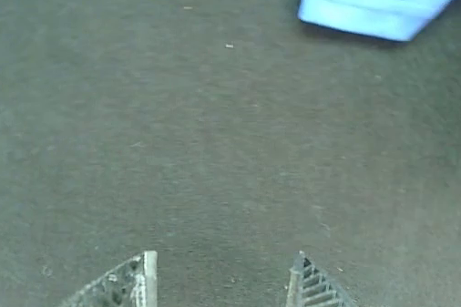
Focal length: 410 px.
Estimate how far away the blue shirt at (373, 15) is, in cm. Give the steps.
Physical span ≈ 6.4 cm
Edges: (298, 15), (436, 15)
Apparent span = 436 − 298 = 138 px
Depth = focal length × physical span / apparent span = 410 × 6.4 / 138 = 19.0 cm
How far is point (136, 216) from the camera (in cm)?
24.3
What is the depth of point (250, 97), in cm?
21.6
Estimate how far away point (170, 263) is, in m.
0.255
